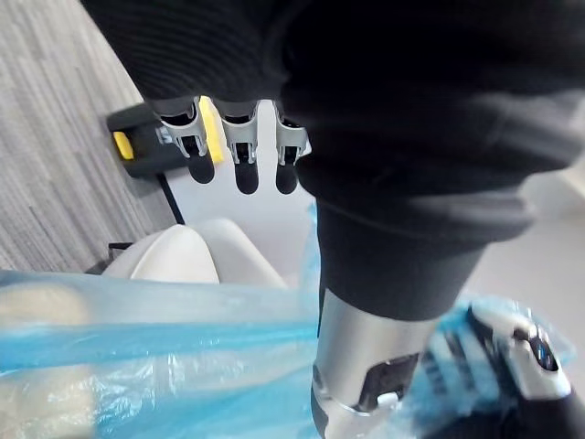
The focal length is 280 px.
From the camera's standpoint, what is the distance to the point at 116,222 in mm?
1137

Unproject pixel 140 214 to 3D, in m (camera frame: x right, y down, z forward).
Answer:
(-0.752, -0.069, 1.303)

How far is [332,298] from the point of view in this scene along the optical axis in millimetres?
71

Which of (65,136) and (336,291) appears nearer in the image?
(336,291)

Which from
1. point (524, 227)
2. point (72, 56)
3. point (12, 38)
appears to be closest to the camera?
point (524, 227)

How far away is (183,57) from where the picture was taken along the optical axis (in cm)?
6.5

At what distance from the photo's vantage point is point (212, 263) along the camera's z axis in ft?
3.45

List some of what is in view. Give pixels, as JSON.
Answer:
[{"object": "bag", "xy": [137, 358]}]

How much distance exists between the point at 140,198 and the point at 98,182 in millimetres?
251

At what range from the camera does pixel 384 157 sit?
0.159 ft

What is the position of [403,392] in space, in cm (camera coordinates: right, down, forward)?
(3.0, 4.8, 8.2)

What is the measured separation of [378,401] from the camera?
0.08 metres

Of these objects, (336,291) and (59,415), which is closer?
(336,291)

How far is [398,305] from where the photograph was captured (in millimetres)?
63

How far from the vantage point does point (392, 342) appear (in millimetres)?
69

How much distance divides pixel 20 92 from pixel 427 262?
4.069ft

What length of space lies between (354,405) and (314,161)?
7.2 centimetres

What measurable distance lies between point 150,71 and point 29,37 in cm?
130.1
